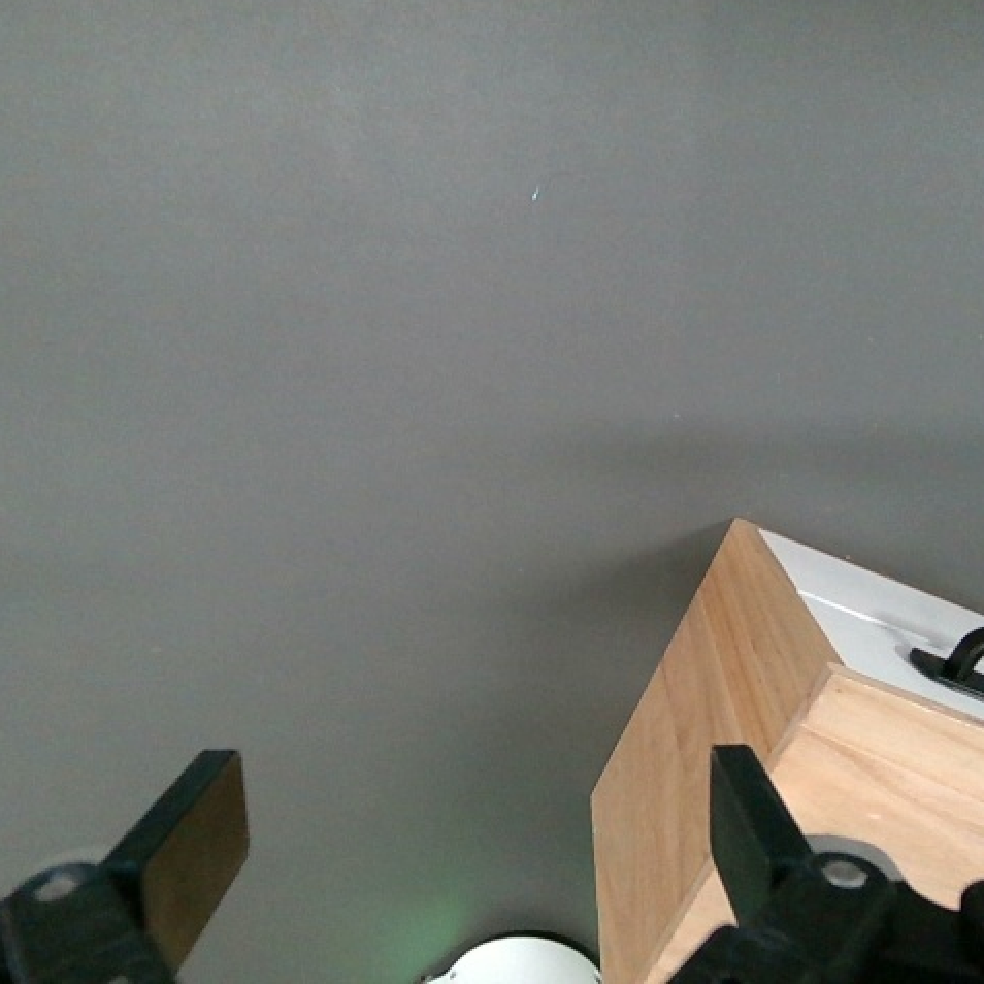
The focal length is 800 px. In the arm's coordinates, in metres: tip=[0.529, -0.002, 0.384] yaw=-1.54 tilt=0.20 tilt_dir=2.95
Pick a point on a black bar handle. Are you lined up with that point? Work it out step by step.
Black bar handle: at (980, 642)
Where the gripper would land: (540, 424)
Error right in the image ≈ 0.229 m
Error up in the image ≈ -0.086 m
Image right, in the arm's axes = (cos(yaw), sin(yaw)) = (cos(-1.54), sin(-1.54)) = (0.031, -1.000)
Image up, in the arm's axes = (-sin(yaw), cos(yaw)) = (1.000, 0.031)
Move = error right * image right + error up * image up = 0.229 * (0.031, -1.000) + (-0.086) * (1.000, 0.031) = (-0.079, -0.232) m
New position = tip + move = (0.529, -0.002) + (-0.079, -0.232) = (0.450, -0.234) m
Distance to move = sqrt((-0.079)^2 + (-0.232)^2) = 0.245 m
Lined up (within 0.02 m)? 0.245 >= 0.02, so no
